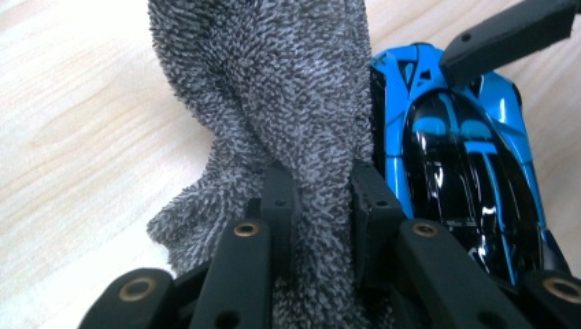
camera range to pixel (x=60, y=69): 130 mm
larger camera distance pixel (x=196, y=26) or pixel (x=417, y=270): pixel (x=196, y=26)
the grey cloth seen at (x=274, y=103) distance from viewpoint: 76 mm
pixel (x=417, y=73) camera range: 127 mm
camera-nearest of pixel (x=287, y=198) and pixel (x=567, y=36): pixel (x=287, y=198)
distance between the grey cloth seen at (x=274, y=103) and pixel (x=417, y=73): 81 mm
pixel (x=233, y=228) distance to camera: 66 mm
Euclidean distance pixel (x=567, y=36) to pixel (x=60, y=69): 197 mm
